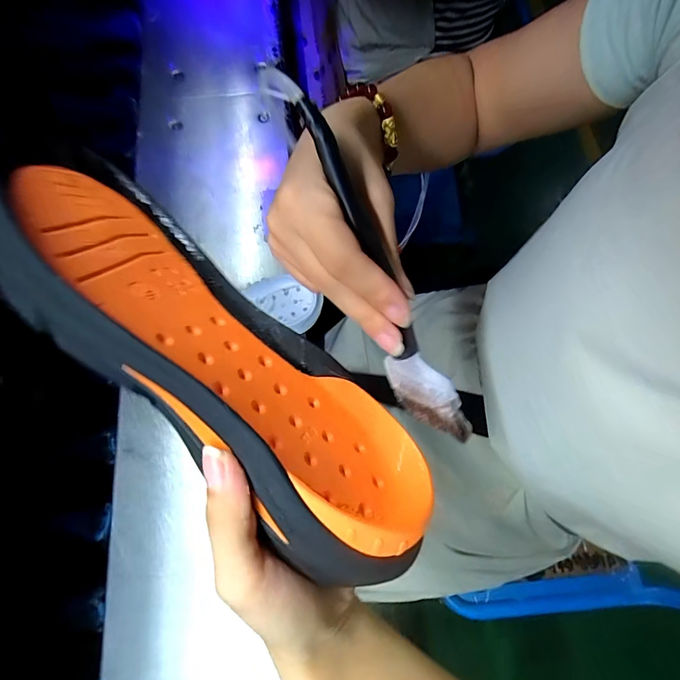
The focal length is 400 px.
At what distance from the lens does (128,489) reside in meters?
0.455

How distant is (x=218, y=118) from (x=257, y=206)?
0.179 m

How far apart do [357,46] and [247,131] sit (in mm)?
253

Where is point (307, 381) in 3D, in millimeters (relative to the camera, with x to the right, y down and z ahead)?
(-20, 25, 236)

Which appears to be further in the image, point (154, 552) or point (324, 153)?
point (154, 552)

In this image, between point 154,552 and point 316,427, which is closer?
point 316,427

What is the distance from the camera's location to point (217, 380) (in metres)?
0.193

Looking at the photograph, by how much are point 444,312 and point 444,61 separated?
0.207 meters

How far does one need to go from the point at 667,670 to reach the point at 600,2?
1.595 metres

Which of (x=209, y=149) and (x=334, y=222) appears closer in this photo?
(x=334, y=222)

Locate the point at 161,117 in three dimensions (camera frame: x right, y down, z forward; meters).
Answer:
(-0.271, -0.339, 0.607)

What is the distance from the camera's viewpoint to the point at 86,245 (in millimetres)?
207

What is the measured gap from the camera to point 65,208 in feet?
0.702

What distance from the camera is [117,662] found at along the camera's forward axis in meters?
0.408

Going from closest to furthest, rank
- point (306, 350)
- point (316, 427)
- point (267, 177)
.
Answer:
point (316, 427), point (306, 350), point (267, 177)

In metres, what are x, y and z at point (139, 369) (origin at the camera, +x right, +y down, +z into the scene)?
(-0.085, 0.013, 0.169)

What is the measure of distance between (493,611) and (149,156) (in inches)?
30.86

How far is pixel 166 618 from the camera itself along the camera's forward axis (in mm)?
424

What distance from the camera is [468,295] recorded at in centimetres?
40.0

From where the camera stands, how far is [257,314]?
0.243 metres

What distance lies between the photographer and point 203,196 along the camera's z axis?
22.77 inches

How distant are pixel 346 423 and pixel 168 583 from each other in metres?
0.350

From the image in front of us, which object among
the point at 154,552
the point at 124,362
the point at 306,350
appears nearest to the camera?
the point at 124,362
